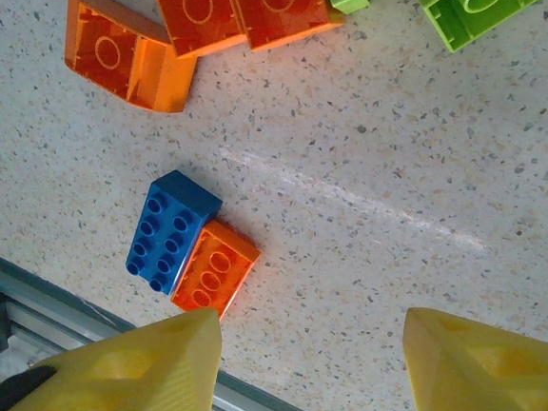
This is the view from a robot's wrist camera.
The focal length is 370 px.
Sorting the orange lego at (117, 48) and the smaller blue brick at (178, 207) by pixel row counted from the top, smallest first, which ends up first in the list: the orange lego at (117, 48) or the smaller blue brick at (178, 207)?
the orange lego
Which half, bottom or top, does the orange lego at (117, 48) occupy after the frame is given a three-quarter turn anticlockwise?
top
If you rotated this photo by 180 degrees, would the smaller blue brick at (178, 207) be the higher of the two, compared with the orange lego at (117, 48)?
yes
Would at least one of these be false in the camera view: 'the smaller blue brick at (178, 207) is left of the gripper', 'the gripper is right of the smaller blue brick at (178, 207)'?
no
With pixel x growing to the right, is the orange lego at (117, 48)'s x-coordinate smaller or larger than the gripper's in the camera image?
smaller
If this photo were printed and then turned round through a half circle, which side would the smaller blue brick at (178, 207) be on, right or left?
right
